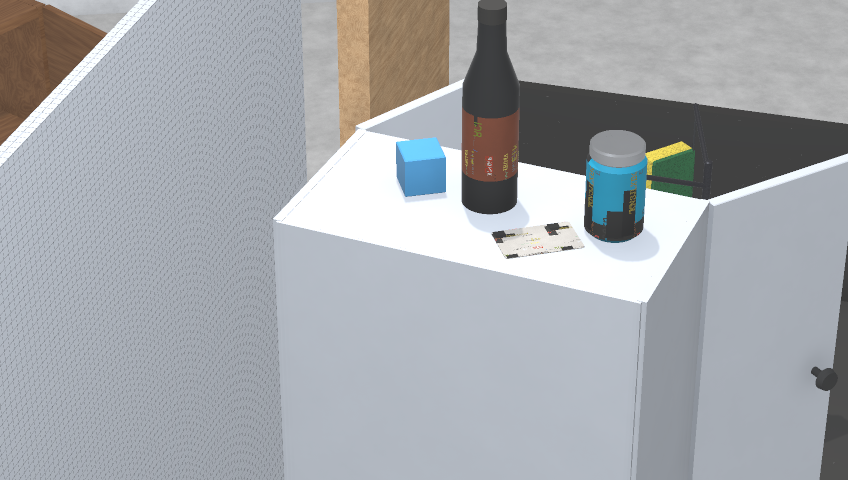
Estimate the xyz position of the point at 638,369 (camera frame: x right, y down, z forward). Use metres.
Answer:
(0.217, 0.131, 2.171)

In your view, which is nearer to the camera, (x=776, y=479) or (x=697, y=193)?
(x=776, y=479)

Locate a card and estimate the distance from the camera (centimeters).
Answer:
(537, 240), 222.7 centimeters

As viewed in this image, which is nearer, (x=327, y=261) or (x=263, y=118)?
(x=327, y=261)

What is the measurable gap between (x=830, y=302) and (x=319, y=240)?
2.038ft

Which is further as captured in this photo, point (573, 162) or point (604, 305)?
point (573, 162)

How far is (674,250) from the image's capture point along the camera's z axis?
2.210 meters

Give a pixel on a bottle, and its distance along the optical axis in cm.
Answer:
(490,118), 221.4 cm

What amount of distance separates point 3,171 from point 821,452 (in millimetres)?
1031

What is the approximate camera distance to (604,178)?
2.181 m

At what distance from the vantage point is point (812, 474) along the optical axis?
2599 millimetres

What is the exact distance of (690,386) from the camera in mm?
2399

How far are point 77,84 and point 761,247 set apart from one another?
31.12 inches

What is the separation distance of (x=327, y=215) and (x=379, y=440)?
26.5cm

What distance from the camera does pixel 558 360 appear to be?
220.1cm

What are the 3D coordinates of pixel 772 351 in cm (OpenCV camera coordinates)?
(39.9, 12.7, 245.2)

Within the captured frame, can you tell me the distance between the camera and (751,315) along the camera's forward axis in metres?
2.404

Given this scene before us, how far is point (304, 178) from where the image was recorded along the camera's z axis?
10.870ft

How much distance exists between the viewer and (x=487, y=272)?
2.183 metres
